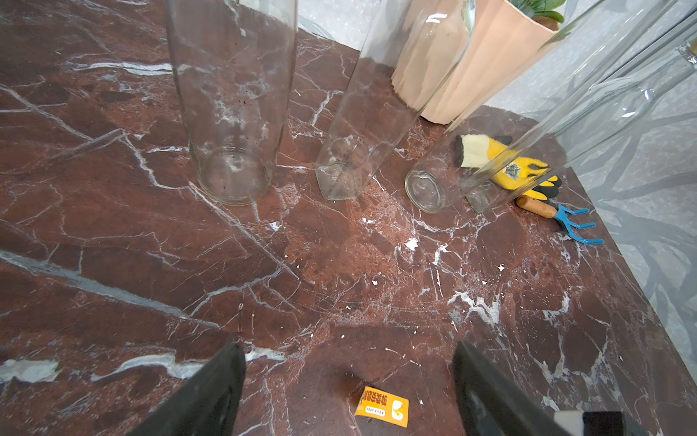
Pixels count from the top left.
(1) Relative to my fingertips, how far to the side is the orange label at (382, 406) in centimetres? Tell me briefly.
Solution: 3.2cm right, approximately.
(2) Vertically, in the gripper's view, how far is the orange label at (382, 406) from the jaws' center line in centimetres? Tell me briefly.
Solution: About 15.6cm down.
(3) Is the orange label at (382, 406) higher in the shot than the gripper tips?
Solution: No.
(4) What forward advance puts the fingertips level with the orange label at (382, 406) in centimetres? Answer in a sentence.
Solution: I'd say 6.3cm.
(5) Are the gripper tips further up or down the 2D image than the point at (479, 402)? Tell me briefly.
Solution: The gripper tips are further up in the 2D image.
